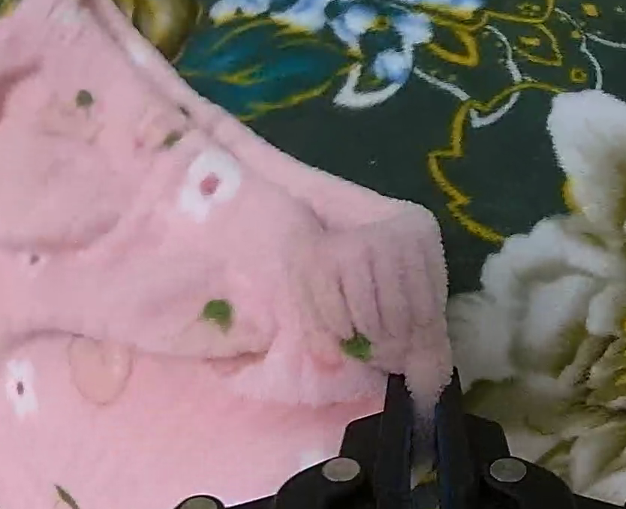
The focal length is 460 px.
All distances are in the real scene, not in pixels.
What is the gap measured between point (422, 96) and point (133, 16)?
16.9cm

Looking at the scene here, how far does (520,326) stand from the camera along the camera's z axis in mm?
171

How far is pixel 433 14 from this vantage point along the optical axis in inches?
7.06

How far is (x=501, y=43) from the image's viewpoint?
0.171 meters

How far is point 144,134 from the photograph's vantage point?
0.622 feet

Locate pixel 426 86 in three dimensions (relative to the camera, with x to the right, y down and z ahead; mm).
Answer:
(45, -70, 180)

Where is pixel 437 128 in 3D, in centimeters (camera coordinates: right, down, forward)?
(5.0, -5.1, 17.9)

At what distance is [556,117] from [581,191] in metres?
0.033

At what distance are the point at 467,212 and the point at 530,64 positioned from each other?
7.0cm

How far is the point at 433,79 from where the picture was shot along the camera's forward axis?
17.9cm

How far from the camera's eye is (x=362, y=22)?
189mm

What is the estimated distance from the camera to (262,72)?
0.201 metres

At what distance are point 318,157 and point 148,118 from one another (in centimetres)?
7.8

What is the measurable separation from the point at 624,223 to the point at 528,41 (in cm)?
8.8

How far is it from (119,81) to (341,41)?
107 millimetres

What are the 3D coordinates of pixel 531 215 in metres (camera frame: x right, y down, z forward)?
(0.085, -0.015, 0.168)

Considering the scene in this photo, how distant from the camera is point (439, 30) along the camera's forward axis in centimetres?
17.9

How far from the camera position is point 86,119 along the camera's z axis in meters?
0.202
